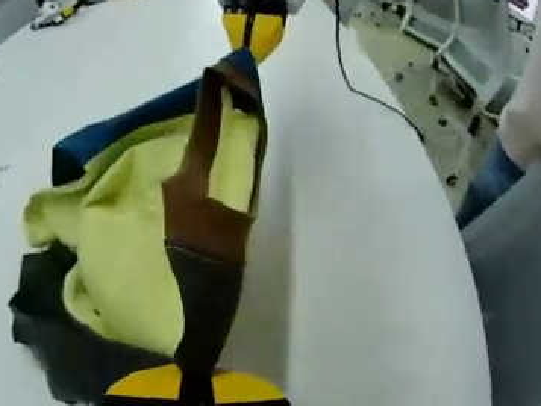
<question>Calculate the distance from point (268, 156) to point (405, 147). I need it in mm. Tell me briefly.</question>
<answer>It comes to 198 millimeters.</answer>
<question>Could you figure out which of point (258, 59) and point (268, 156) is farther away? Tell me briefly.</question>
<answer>It's point (268, 156).</answer>
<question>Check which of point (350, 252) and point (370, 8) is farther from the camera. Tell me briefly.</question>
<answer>It would be point (370, 8).</answer>
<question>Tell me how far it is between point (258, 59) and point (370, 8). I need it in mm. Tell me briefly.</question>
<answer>roughly 4604 millimeters</answer>
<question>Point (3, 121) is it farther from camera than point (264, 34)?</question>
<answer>yes</answer>
